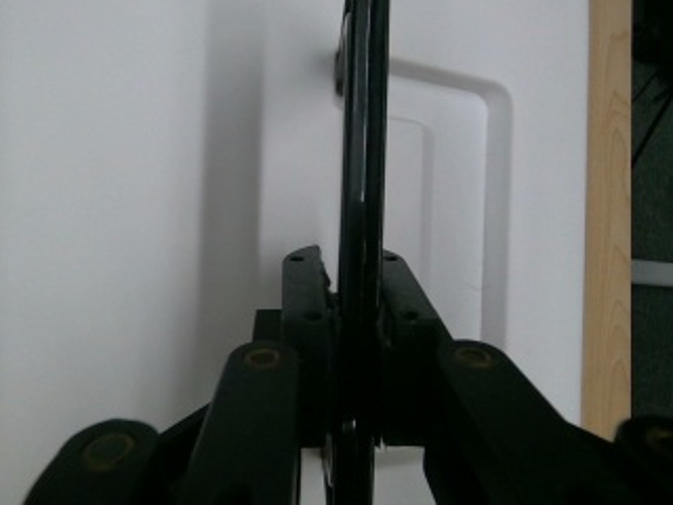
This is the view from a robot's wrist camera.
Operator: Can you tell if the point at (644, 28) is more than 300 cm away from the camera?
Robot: No.
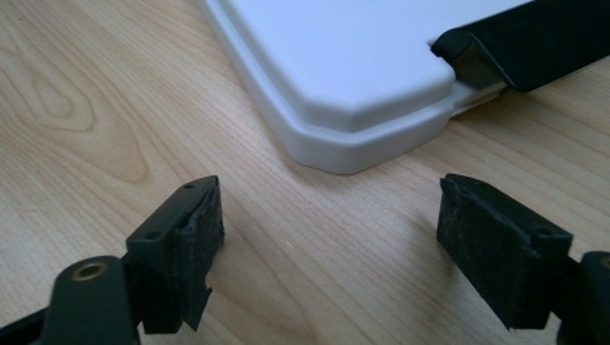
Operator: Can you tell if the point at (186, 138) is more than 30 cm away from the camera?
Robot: No.
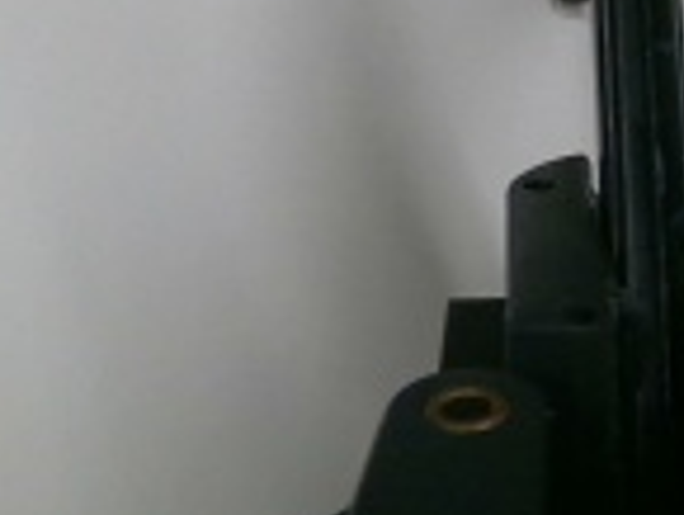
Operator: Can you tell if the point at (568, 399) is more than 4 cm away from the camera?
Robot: Yes.
